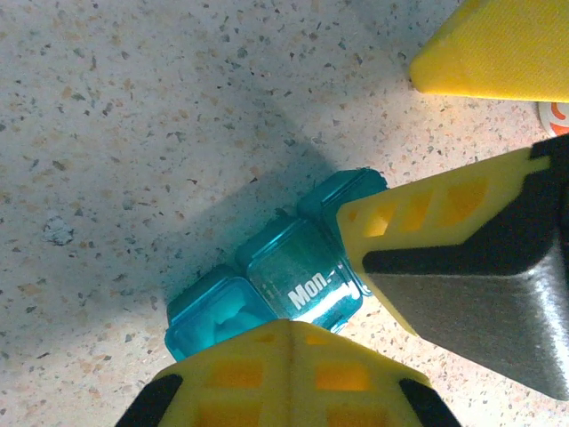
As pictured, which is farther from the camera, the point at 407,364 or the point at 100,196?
the point at 407,364

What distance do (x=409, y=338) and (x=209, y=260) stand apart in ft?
0.337

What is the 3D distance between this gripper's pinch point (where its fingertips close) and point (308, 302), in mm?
20

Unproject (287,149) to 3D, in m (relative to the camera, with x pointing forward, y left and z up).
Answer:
(0.130, -0.001, 0.024)

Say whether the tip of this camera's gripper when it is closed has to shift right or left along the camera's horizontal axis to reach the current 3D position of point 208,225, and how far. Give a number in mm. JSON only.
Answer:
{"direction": "left", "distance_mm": 28}

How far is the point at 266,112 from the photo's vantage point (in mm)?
125

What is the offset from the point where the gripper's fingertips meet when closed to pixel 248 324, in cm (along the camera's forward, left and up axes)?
(1.3, 1.2, 0.0)

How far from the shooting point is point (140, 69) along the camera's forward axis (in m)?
0.108

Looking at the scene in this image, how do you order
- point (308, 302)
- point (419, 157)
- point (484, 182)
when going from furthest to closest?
point (419, 157), point (308, 302), point (484, 182)

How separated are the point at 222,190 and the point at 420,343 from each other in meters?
0.120

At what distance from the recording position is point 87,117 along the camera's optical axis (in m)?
0.104

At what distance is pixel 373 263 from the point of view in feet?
0.251

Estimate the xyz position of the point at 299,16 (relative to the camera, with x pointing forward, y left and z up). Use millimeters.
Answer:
(127, -5, 72)

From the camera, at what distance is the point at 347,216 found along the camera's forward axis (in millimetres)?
102

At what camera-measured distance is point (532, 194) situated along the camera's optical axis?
0.052 metres

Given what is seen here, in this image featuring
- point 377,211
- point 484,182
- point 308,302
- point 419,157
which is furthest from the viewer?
point 419,157

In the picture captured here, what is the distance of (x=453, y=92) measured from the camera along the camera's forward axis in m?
0.141

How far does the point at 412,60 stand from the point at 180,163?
0.349ft

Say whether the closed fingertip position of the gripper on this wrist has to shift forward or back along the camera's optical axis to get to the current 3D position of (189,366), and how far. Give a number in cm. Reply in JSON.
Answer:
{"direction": "back", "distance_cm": 2.7}

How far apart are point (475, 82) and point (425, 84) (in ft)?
0.063

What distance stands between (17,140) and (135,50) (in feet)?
0.142

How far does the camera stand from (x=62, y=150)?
103mm

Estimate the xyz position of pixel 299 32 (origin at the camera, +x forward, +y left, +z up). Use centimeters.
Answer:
(12.7, -0.5, 6.7)

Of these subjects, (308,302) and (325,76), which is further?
(325,76)

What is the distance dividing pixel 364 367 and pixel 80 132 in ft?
0.334

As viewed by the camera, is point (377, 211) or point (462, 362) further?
point (462, 362)

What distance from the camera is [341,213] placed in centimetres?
10.7
